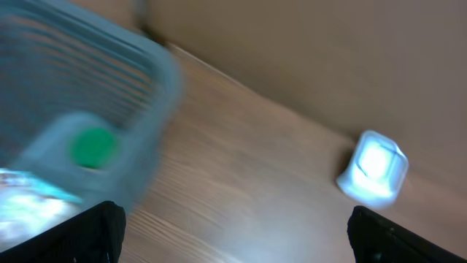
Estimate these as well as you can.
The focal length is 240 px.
how far from the grey basket seen at x=90, y=76 are the gripper tips right now
37.3 cm.
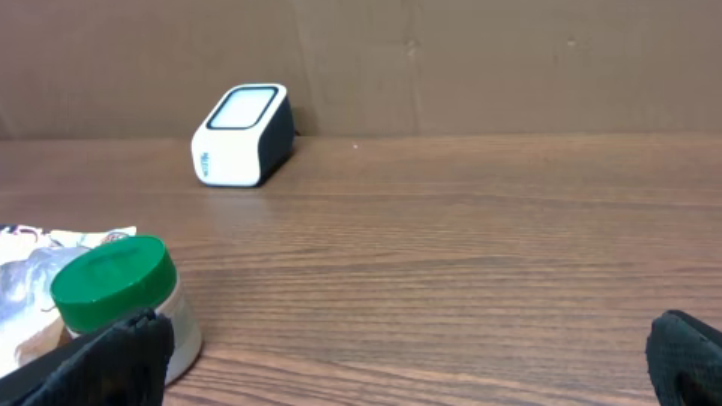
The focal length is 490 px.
how far from the green-lidded jar seen at x=116, y=282 are the gripper tips right now
27.2 cm.
